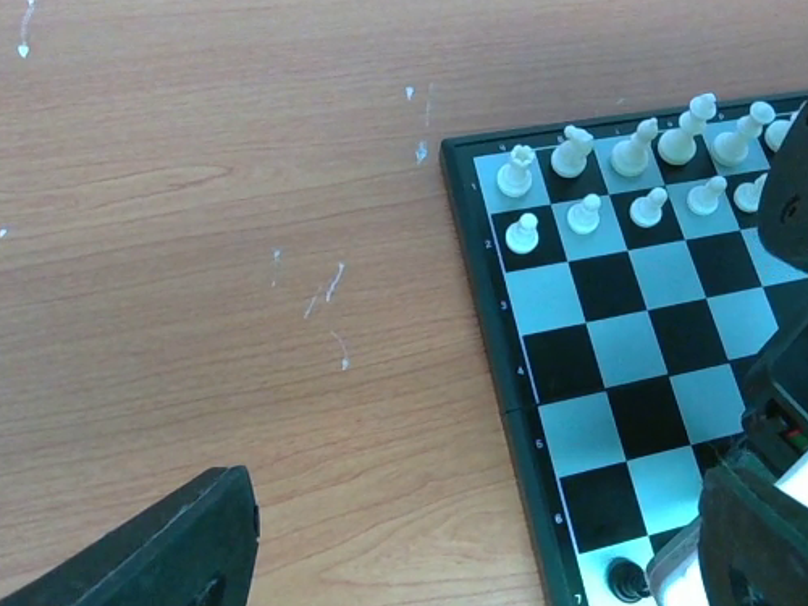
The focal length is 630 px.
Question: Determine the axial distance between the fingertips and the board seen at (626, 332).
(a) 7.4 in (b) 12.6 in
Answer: a

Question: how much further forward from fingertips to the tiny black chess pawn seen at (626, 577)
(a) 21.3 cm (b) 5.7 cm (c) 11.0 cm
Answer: c

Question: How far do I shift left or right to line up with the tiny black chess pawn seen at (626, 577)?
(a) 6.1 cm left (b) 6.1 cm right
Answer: b

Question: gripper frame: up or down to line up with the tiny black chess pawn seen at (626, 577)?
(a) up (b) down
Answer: b

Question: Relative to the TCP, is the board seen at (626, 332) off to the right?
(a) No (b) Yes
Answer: b

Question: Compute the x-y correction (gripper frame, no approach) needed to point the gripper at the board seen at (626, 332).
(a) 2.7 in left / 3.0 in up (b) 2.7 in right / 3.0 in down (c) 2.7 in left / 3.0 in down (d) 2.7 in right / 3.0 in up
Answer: b

